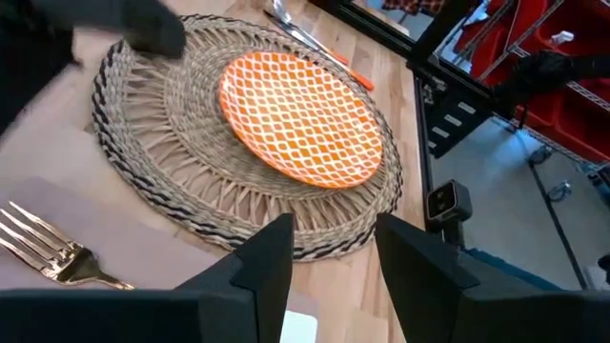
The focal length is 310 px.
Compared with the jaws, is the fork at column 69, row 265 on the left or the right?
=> left
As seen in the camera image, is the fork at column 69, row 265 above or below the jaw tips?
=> below
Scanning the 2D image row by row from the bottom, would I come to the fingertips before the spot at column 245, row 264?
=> no
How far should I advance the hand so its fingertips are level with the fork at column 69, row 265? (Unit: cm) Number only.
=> 7.4
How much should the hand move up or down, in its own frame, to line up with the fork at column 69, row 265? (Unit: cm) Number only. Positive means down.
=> +7.1
